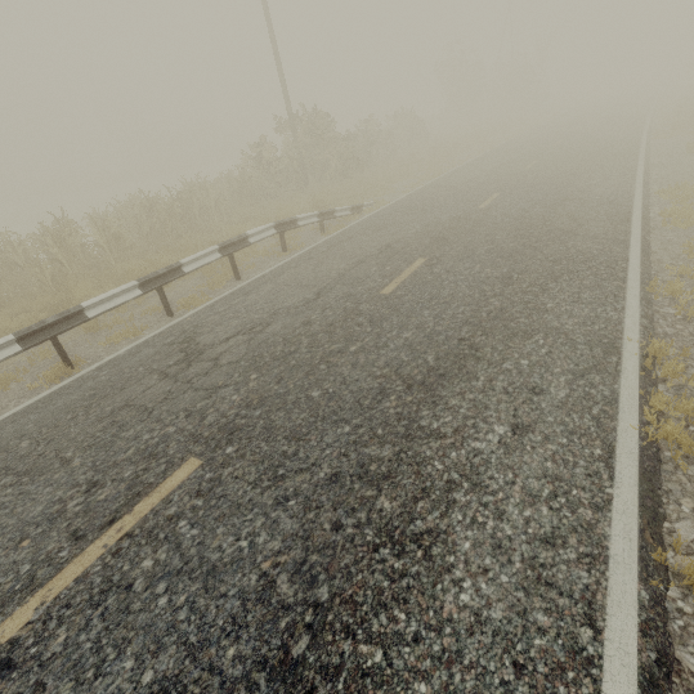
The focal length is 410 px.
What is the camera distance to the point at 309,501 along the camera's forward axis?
352 centimetres

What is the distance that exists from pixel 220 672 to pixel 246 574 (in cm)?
59

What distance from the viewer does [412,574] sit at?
2.87m

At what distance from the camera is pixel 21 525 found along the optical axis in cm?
388

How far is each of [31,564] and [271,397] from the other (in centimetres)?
249

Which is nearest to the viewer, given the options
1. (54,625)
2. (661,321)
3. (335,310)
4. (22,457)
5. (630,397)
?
(54,625)

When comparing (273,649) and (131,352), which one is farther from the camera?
(131,352)

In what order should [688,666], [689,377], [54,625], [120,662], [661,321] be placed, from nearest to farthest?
1. [688,666]
2. [120,662]
3. [54,625]
4. [689,377]
5. [661,321]

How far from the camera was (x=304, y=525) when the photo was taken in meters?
3.33

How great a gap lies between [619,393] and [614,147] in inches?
681

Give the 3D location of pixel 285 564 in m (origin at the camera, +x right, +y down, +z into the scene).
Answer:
(-0.45, 1.59, 3.08)

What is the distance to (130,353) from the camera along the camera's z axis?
22.8 ft

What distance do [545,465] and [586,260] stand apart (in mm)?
5027

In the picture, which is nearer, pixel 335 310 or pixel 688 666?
pixel 688 666

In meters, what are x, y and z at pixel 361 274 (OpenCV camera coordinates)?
(0.29, -1.43, 8.07)

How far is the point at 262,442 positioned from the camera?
14.0ft

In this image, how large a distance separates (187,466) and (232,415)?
782 mm

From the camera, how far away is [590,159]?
14965 millimetres

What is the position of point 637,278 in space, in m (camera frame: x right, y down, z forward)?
(4.56, -1.08, 6.24)

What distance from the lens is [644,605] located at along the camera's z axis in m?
2.53

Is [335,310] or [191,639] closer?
[191,639]
